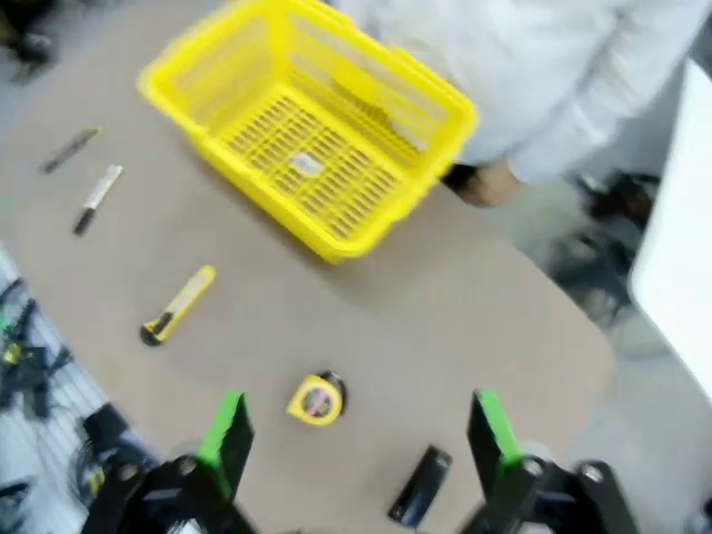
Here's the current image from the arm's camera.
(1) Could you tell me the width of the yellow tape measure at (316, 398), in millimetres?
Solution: Probably around 65 millimetres.
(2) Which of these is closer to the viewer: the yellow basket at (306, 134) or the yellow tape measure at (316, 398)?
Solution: Should be the yellow tape measure.
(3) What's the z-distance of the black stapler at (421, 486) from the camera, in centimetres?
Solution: Close to 47.1 centimetres.
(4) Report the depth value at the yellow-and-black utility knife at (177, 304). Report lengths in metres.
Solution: Roughly 0.524 metres from the viewpoint.
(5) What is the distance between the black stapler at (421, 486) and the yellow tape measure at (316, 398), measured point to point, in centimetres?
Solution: approx 18.0 centimetres
